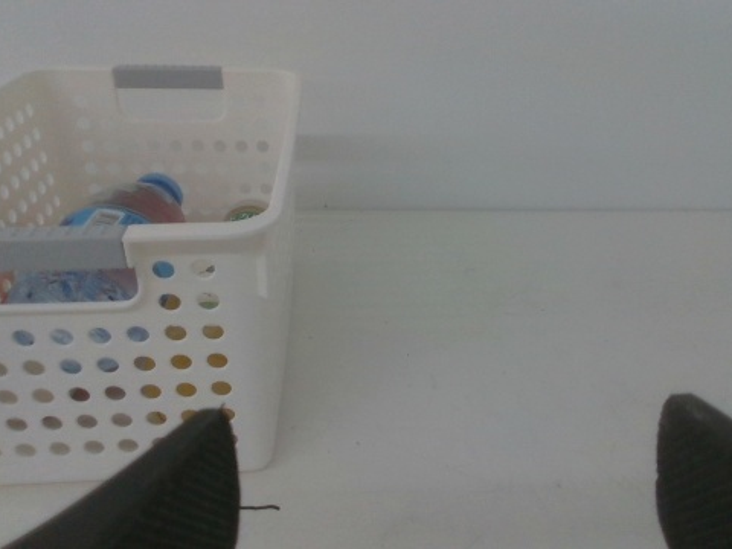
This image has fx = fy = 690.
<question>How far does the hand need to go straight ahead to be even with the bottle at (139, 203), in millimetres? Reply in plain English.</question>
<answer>Still 274 mm.</answer>
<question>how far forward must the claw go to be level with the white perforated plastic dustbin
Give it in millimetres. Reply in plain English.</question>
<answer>162 mm forward.</answer>
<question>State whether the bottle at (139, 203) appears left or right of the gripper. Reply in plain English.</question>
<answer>Going by the photo, left.</answer>
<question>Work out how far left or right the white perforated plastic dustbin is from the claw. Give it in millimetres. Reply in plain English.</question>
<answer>154 mm to the left, approximately.</answer>
